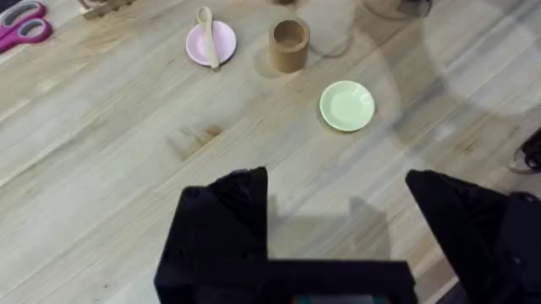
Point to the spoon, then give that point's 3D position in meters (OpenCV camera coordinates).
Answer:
(207, 36), at (-0.096, -0.188, 0.488)

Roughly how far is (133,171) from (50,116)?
16.1 cm

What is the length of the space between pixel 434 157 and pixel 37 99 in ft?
1.974

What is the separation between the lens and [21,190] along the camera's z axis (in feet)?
1.447

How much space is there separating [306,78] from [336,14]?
0.413 ft

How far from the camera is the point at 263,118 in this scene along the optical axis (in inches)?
18.11

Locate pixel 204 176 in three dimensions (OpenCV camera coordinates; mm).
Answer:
(-91, 31, 440)

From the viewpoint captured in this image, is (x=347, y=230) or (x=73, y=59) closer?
(x=347, y=230)

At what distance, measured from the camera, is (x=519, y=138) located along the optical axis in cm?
44.4

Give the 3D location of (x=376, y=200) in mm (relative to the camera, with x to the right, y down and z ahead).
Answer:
(150, 63, 426)

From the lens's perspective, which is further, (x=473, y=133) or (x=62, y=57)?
(x=62, y=57)

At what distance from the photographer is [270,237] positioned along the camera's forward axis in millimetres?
417

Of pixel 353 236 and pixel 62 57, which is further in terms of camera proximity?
pixel 62 57

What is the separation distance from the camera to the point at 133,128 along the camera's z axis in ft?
1.512

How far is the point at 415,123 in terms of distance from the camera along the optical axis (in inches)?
17.83

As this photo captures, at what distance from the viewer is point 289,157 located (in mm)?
444

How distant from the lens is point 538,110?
45.4 centimetres

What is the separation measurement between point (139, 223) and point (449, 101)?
48.3 cm
